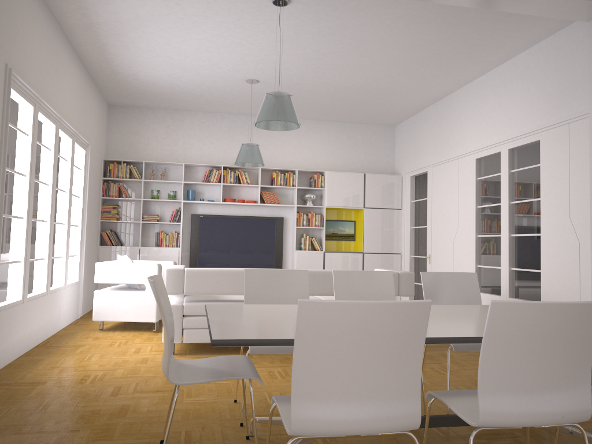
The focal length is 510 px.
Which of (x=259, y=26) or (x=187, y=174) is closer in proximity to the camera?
(x=259, y=26)

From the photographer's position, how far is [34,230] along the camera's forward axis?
17.3 feet

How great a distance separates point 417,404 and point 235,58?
5.62 metres

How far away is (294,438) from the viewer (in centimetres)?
179

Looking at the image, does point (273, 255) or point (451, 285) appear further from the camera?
point (273, 255)

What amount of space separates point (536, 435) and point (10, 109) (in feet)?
15.5

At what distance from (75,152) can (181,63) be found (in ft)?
6.11

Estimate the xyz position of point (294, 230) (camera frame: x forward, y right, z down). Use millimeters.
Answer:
(9212, -26, 354)

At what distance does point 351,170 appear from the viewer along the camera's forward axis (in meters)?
9.87

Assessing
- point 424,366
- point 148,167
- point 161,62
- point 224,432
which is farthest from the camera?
point 148,167

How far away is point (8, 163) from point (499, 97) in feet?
18.6

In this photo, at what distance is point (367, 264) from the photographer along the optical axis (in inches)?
371

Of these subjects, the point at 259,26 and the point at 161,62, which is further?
the point at 161,62

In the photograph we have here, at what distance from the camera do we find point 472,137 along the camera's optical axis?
286 inches

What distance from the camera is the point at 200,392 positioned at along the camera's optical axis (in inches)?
149

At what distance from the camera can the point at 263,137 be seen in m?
9.57

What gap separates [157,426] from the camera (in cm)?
308

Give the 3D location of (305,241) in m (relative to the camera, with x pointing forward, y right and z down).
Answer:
(9.29, 0.17, 0.55)

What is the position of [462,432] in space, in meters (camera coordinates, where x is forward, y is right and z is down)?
(3.11, 1.01, 1.34)

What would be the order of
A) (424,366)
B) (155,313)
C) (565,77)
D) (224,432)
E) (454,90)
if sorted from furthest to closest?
(454,90), (155,313), (565,77), (424,366), (224,432)

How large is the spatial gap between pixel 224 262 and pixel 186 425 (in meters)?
6.07

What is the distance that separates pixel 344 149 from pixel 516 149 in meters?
4.00

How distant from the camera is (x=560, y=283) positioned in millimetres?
5401
